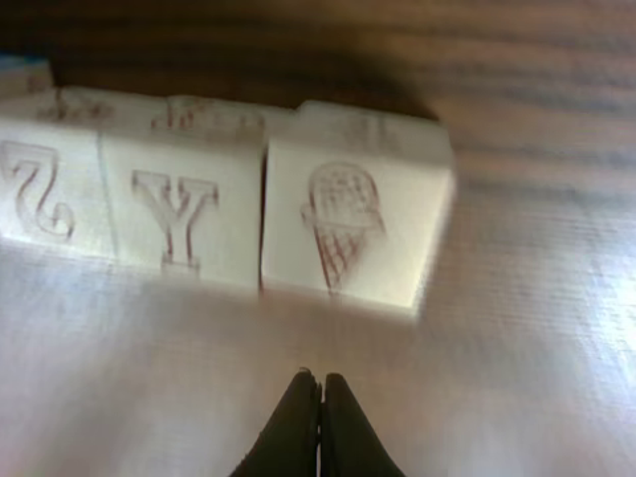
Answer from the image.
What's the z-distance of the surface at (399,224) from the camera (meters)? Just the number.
0.074
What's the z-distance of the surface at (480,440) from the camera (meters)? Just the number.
0.134
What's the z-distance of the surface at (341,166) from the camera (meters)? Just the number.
0.071
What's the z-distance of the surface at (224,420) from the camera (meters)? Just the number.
0.156
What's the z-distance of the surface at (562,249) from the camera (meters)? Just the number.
0.100
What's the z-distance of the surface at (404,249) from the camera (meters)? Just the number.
0.076
